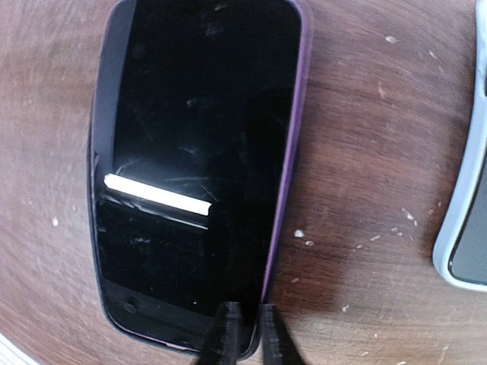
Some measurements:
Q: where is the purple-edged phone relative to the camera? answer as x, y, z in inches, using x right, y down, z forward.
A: (-0.6, -1.1, 3.1)
